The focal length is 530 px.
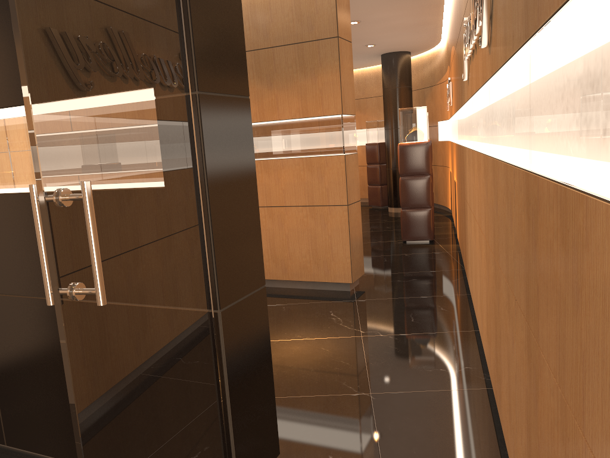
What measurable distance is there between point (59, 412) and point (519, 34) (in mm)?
2695

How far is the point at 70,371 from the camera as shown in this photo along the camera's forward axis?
4.36 feet

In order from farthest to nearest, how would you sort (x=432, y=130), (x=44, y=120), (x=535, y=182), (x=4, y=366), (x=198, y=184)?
(x=432, y=130), (x=4, y=366), (x=198, y=184), (x=535, y=182), (x=44, y=120)

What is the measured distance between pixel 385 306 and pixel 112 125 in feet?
12.8

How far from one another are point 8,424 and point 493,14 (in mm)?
3282

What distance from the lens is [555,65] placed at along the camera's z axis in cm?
129

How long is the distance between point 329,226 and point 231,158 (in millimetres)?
3377

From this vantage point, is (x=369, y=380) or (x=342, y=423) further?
(x=369, y=380)

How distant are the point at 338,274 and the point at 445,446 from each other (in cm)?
299

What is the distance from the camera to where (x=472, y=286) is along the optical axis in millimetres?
4607

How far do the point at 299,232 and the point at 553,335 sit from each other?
4.40 metres

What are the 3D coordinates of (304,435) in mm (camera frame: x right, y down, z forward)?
(-2, 1141, 2920)

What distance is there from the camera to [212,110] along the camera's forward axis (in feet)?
6.96

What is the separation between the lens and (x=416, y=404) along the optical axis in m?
3.18

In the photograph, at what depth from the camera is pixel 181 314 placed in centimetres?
191

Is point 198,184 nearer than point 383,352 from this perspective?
Yes

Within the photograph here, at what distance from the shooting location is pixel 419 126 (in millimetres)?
7680

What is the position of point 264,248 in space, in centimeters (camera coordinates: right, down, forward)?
(-45, 22, 594)

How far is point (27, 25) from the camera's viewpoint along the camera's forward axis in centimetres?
122

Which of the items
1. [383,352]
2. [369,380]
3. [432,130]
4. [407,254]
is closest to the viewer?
[369,380]

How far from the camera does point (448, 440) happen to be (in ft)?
9.10

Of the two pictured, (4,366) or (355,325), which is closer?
(4,366)

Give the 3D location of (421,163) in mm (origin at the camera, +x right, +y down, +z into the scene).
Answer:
(1702, -962, 7721)
